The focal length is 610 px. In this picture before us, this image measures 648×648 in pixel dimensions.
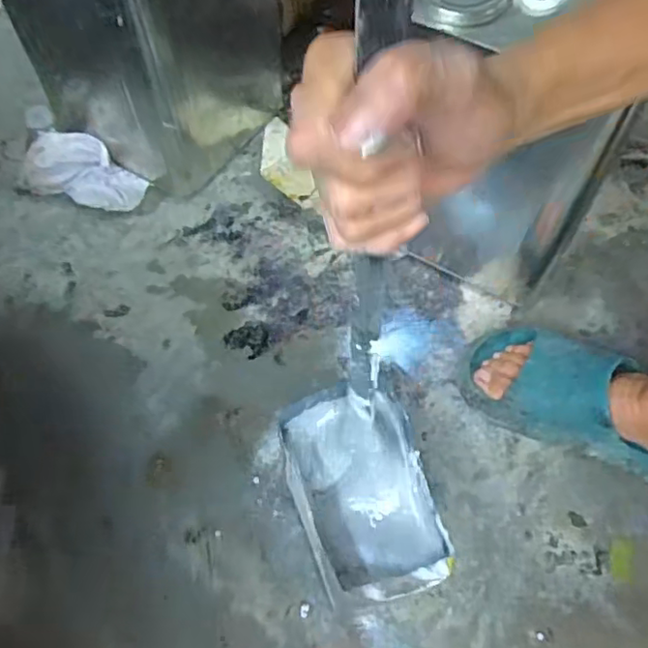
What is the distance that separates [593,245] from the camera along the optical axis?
729 mm

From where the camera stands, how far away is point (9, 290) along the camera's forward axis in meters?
0.714

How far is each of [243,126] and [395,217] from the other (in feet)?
2.117

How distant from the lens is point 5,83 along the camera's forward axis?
0.906m

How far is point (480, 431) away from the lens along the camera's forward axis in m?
0.636

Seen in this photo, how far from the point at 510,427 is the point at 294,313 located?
269 millimetres

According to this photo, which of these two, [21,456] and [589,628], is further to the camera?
[21,456]

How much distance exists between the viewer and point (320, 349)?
0.684 meters

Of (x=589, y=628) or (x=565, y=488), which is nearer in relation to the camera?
(x=589, y=628)

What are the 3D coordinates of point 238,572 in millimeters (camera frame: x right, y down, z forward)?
(-81, 233, 573)

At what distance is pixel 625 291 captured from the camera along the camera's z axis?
72.0 cm

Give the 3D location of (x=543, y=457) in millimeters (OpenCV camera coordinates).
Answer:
(223, 137, 621)

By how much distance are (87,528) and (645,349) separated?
24.37 inches

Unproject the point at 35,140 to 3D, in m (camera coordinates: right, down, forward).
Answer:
(-0.360, -0.228, 0.759)

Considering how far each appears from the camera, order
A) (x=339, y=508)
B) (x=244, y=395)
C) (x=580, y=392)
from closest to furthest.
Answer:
1. (x=339, y=508)
2. (x=580, y=392)
3. (x=244, y=395)

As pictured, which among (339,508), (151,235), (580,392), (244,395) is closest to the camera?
(339,508)

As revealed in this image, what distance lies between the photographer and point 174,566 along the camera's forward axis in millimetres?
573

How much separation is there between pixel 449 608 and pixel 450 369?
0.797ft

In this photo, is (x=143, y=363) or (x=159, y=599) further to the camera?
(x=143, y=363)

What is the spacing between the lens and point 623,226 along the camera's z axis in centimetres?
76.4

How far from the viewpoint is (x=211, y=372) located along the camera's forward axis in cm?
66.7

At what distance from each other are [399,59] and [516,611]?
51.6cm

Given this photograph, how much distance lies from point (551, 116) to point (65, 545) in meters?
0.536
